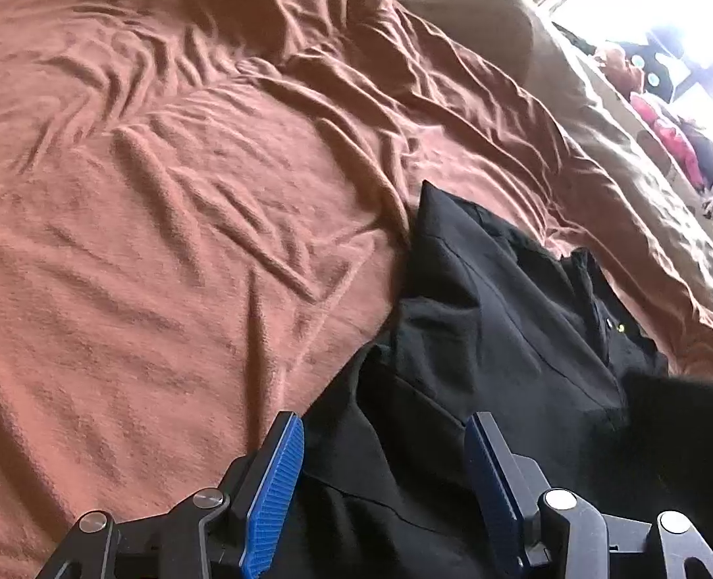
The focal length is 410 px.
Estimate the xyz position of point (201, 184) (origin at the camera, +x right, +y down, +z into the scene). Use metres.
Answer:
(-0.106, -0.073, 0.257)

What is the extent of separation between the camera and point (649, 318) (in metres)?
0.56

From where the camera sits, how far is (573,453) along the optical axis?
10.47 inches

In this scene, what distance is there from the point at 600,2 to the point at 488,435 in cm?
208.8

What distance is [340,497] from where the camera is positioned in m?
0.17

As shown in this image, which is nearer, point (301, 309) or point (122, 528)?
point (122, 528)

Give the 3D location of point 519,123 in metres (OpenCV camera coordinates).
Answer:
(0.264, -0.278, 0.587)

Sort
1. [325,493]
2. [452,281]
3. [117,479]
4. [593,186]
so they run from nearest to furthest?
[117,479] < [325,493] < [452,281] < [593,186]

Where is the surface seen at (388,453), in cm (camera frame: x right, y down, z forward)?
(1.6, 8.8, 20.5)

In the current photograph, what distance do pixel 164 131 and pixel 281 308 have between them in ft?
0.55

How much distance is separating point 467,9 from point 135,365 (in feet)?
2.77

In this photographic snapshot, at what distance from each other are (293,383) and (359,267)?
0.11 meters

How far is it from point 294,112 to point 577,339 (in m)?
0.36

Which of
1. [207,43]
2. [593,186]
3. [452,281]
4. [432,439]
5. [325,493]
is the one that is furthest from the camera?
[593,186]

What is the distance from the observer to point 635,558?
52 mm

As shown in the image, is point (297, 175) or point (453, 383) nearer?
point (453, 383)

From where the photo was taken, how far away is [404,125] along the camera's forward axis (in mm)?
452

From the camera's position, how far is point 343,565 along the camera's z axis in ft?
0.50

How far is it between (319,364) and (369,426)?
4.8 centimetres

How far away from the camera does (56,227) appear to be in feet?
0.60

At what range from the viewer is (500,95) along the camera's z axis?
595 millimetres

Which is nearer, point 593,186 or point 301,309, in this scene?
point 301,309

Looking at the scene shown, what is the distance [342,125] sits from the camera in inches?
14.91
